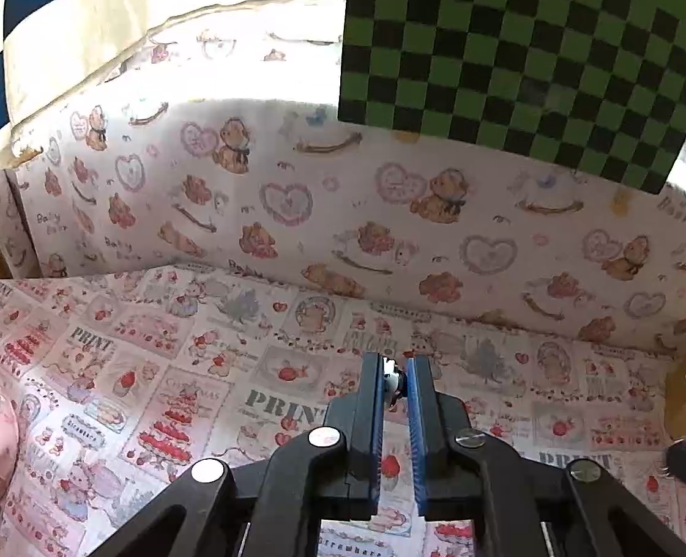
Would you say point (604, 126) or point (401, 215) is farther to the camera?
point (401, 215)

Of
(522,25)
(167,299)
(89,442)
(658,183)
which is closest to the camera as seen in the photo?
(522,25)

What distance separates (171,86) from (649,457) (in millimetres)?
418

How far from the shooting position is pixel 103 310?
26.8 cm

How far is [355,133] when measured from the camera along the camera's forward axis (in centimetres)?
19.3

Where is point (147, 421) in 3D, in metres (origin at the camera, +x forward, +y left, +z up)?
(0.195, 0.121, -0.086)

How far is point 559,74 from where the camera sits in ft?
0.402

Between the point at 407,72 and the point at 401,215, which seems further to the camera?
the point at 401,215

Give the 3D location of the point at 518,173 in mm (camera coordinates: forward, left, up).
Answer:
(181, -94, 57)

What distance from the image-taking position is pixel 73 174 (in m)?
0.267

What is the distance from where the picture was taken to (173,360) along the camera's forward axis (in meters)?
0.229

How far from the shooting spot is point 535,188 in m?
0.184

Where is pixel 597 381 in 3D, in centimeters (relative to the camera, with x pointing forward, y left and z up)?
(21.8, -18.0, -7.7)

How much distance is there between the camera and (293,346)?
0.240 m

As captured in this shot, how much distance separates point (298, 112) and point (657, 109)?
18.7 cm

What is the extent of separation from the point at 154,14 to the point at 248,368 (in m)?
0.210

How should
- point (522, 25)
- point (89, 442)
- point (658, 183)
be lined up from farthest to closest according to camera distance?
1. point (89, 442)
2. point (658, 183)
3. point (522, 25)

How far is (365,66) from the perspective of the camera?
147 millimetres

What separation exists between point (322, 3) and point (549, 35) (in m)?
0.110

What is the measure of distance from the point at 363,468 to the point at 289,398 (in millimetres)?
143

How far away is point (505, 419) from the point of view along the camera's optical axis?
0.668 feet

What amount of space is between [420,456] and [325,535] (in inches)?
4.67
